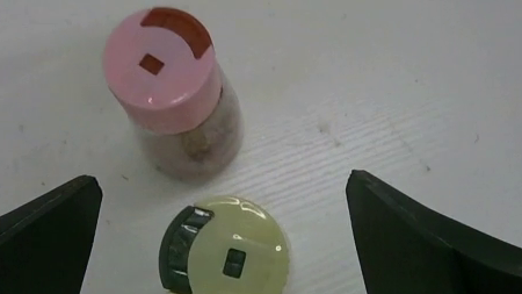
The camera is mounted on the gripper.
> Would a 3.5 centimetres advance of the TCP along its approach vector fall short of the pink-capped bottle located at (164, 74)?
yes
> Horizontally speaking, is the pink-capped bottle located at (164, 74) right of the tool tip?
no
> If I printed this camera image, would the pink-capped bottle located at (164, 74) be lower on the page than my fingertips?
no
